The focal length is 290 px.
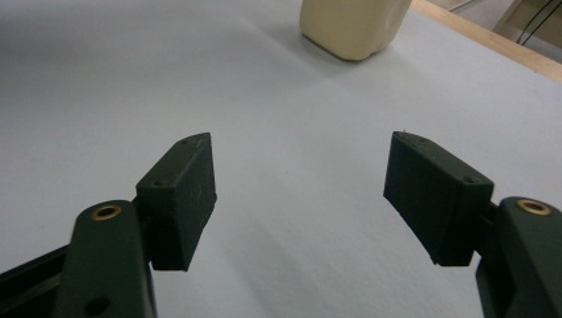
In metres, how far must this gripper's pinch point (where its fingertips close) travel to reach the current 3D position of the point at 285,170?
0.084

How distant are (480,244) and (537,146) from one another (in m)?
0.236

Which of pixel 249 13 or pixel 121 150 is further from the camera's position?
pixel 249 13

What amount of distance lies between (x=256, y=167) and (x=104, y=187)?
9.4 cm

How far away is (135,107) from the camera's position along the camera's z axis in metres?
0.216

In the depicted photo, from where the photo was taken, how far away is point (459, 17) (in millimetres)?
426

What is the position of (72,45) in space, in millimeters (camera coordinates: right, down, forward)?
(-185, -100, 253)

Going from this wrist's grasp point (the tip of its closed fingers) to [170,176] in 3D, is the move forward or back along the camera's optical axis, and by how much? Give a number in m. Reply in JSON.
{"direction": "back", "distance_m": 0.038}

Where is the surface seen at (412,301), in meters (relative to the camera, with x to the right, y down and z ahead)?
(0.071, 0.076, 0.153)

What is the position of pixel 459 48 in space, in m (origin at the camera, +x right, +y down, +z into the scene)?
(0.205, -0.126, 0.327)

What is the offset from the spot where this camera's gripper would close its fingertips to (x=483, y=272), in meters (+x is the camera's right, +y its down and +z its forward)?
(0.041, 0.021, -0.042)

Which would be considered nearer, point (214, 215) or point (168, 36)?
point (214, 215)

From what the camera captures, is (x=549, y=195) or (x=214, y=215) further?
(x=549, y=195)

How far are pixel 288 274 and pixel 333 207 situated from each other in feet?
0.169

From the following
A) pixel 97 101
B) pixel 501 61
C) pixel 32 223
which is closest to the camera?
pixel 32 223

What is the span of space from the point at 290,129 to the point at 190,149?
5.36 inches

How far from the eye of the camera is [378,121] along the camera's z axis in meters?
0.237

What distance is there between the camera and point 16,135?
0.189m

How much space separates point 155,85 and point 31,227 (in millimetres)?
129

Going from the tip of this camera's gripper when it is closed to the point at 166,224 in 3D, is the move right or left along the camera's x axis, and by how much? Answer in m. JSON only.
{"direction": "left", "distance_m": 0.038}

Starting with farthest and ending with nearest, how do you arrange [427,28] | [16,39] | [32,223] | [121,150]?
[427,28] → [16,39] → [121,150] → [32,223]

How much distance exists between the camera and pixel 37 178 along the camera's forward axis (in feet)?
0.565

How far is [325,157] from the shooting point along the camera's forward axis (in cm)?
20.7

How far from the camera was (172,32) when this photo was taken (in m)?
0.282

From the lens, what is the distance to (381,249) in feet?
0.553

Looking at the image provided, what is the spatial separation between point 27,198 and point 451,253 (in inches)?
8.27

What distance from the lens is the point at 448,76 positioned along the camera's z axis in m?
0.290
